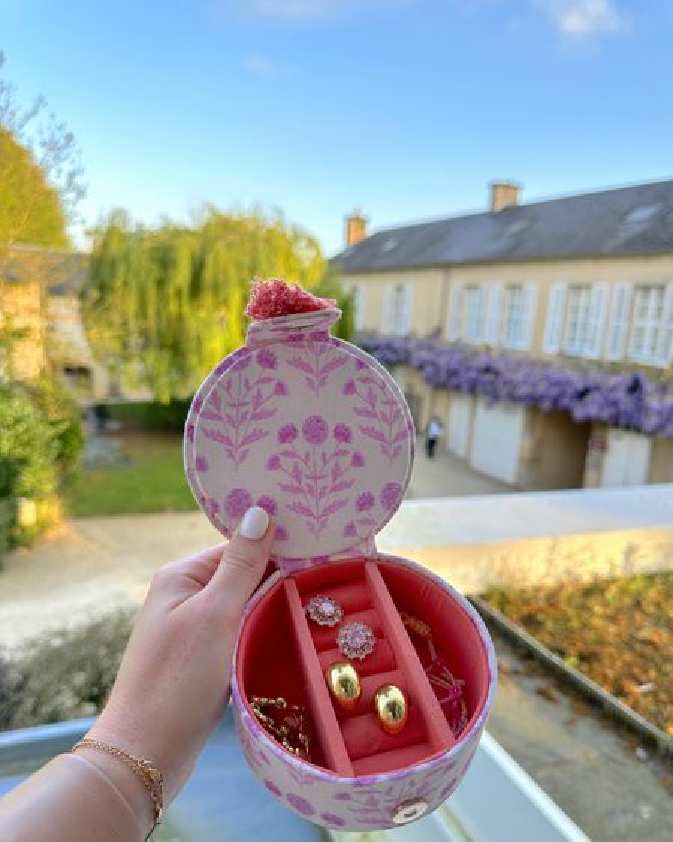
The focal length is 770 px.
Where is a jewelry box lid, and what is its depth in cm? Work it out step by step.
Position in the image: (299, 440)
Edge pixels: (252, 323), (347, 554)
Size in pixels = sqrt((347 - 252)^2 + (554 - 323)^2) = 250 px
Actual size: about 10.9 cm
Depth = focal length * actual size / size in pixels = 770 * 10.9 / 250 = 33.6 cm
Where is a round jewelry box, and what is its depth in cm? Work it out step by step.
Position in the image: (329, 555)
Edge pixels: (275, 317), (392, 824)
Size in pixels = sqrt((392 - 275)^2 + (824 - 317)^2) = 520 px
Actual size: about 22.5 cm
Depth = focal length * actual size / size in pixels = 770 * 22.5 / 520 = 33.3 cm
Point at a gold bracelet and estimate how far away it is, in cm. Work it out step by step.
Position in the image: (138, 772)
Edge pixels: (85, 738), (162, 800)
Size in pixels = sqrt((162 - 85)^2 + (800 - 738)^2) = 99 px
Actual size: about 3.9 cm
Depth = focal length * actual size / size in pixels = 770 * 3.9 / 99 = 30.3 cm
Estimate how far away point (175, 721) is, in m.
0.313
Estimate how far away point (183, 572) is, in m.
0.354
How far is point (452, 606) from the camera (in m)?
0.341
